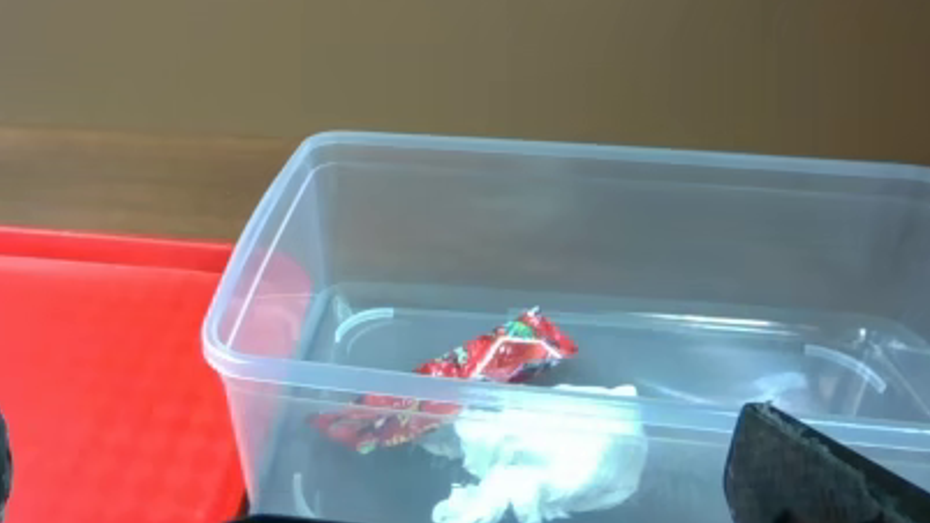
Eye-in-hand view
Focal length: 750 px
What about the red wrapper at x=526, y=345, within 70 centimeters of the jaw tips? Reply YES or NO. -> YES
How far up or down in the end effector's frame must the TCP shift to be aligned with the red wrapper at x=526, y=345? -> 16.5 centimeters down
